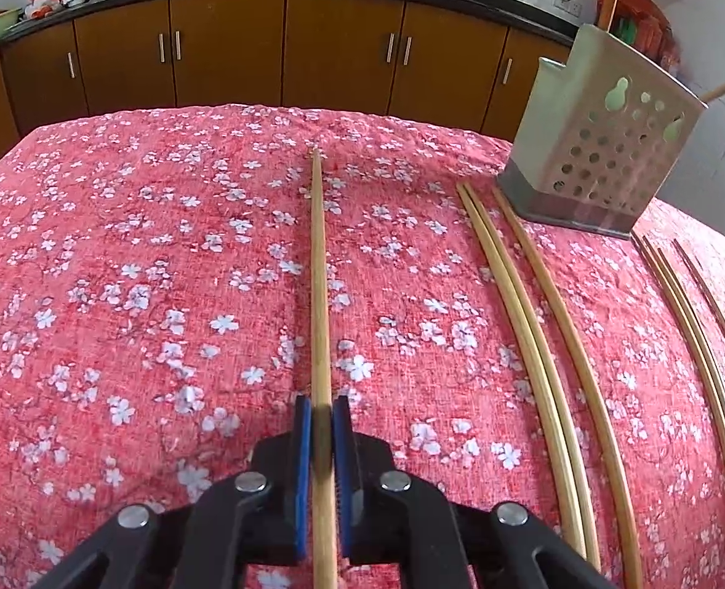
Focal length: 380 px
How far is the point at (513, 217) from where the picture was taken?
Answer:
23.1 cm.
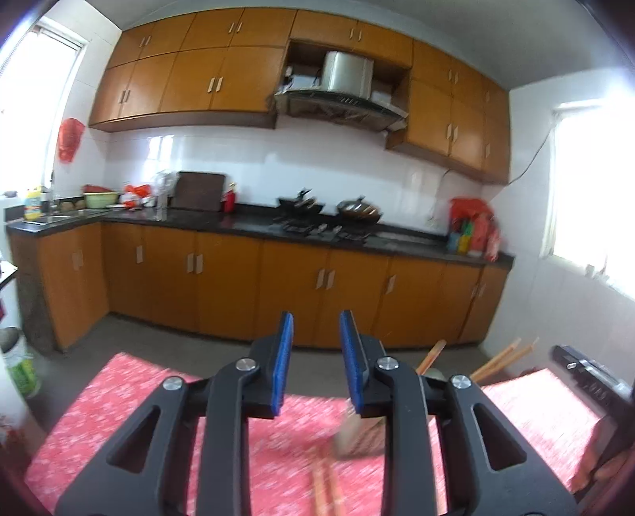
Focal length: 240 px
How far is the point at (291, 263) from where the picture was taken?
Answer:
134.0 cm.
